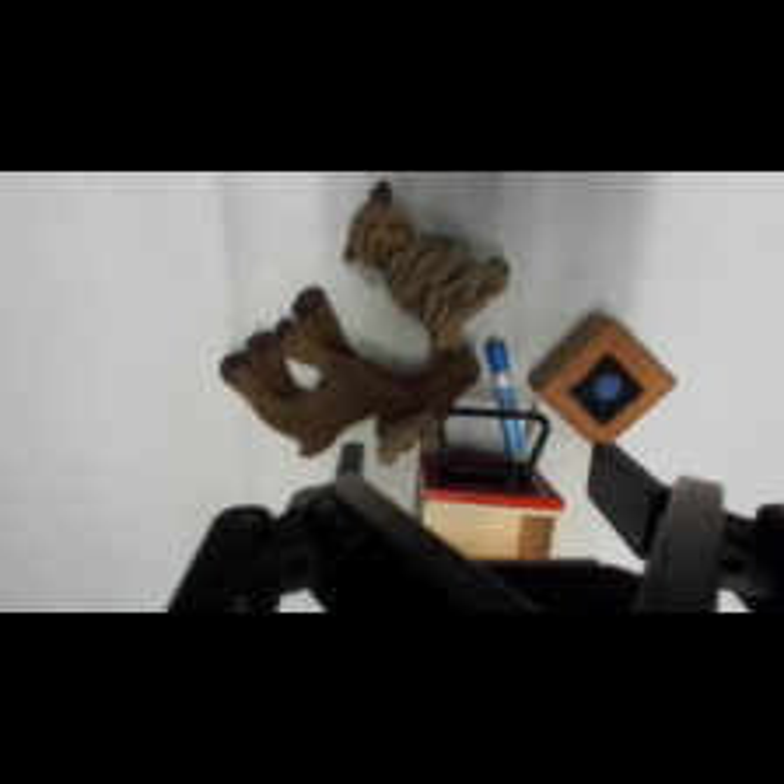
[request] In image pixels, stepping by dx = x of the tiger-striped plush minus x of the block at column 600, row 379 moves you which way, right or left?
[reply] left
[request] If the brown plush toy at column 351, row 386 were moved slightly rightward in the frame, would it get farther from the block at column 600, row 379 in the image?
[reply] no
